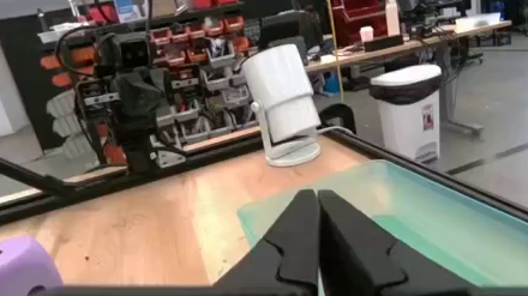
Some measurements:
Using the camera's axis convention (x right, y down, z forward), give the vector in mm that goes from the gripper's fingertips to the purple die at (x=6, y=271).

(-266, 105, 256)

